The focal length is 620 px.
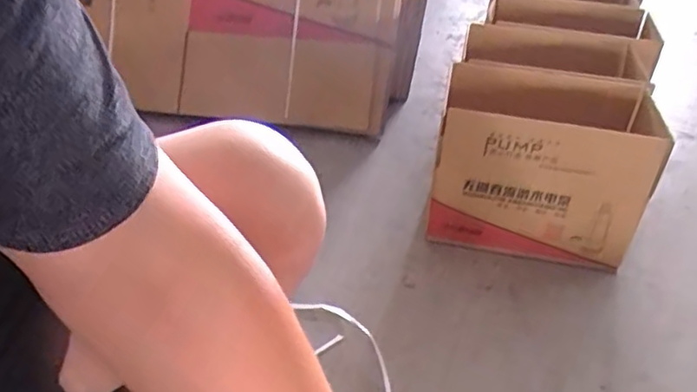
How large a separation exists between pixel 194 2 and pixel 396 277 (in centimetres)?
89.4

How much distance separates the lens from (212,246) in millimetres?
329

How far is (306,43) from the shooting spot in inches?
58.24

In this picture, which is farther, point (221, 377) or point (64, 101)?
point (221, 377)

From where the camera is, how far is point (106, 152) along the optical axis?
26.7 centimetres

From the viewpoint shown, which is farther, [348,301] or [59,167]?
[348,301]

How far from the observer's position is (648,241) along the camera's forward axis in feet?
4.100

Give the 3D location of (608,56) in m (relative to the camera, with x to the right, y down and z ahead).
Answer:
(0.556, -0.298, 1.323)

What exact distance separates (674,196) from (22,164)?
143.9cm

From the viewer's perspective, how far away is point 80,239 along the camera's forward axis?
0.271 meters

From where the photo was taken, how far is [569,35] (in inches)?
52.88

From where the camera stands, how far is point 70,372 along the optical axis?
386mm

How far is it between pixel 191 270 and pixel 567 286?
88.7 cm

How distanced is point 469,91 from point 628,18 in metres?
0.537

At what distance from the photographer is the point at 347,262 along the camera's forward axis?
1.092 metres

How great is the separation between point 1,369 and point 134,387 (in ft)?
0.372

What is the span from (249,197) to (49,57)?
195 mm

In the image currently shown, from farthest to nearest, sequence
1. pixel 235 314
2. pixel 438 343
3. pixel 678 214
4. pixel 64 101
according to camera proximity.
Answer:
pixel 678 214 → pixel 438 343 → pixel 235 314 → pixel 64 101

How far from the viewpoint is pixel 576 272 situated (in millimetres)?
1106

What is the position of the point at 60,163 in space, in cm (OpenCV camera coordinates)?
(-11.7, -1.3, 25.2)

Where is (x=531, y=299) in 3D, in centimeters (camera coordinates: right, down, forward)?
(30.6, 17.3, 103.1)

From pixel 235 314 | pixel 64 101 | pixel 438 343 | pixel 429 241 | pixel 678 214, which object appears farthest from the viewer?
pixel 678 214
